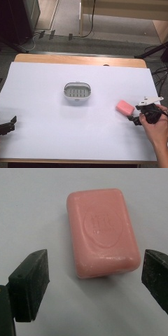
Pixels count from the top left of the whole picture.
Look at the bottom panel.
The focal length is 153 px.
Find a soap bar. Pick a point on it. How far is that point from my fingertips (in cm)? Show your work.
Where the fingertips would meet: pixel (95, 260), depth ≈ 11.2 cm
Soap bar: pixel (101, 231), depth ≈ 12.1 cm
Ahead = object depth - fingertip depth = 12.1 - 11.2 = 0.9 cm
Right of the fingertips ≈ 0.6 cm
Down from the fingertips ≈ -2.3 cm
Distance = √(ahead² + right² + down²) = √(0.9² + 0.6² + (-2.3)²) = 2.5 cm
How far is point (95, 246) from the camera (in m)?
0.12
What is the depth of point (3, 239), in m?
0.15
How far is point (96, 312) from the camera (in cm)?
12.6
